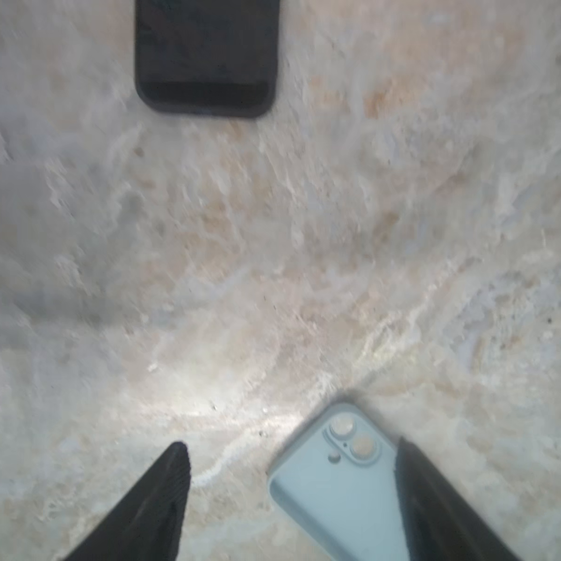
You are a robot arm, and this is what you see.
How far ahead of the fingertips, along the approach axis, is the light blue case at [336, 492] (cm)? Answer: The forward distance from the fingertips along the tool axis to the light blue case at [336, 492] is 6 centimetres.
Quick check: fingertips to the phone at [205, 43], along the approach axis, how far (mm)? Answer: Moving straight along its axis, the tool tip reaches the level of the phone at [205, 43] after 139 millimetres.
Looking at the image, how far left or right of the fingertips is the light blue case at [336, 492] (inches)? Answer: The lateral shift required before the jaws line up with the light blue case at [336, 492] is 1 inch right.
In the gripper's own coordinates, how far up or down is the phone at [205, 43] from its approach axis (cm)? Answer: The gripper's vertical error to the phone at [205, 43], expressed in its own frame, is 12 centimetres up.
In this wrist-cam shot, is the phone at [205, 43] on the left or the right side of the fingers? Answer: The side of the gripper that the phone at [205, 43] is on is the left.
